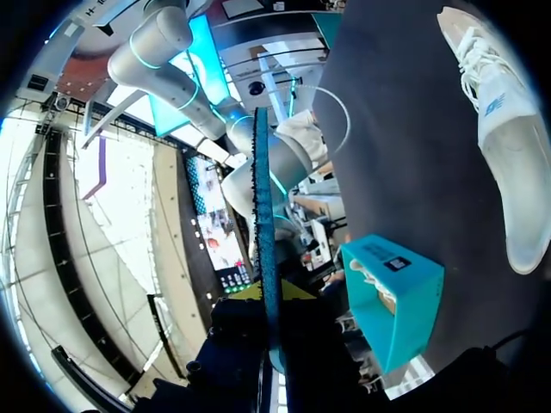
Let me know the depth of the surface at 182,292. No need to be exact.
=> 494 centimetres
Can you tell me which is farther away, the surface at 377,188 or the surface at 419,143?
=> the surface at 377,188
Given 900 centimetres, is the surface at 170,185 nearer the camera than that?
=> yep
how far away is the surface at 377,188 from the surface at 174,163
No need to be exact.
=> 651 centimetres
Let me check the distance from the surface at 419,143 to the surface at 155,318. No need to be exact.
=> 603 centimetres
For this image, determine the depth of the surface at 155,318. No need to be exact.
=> 375 centimetres
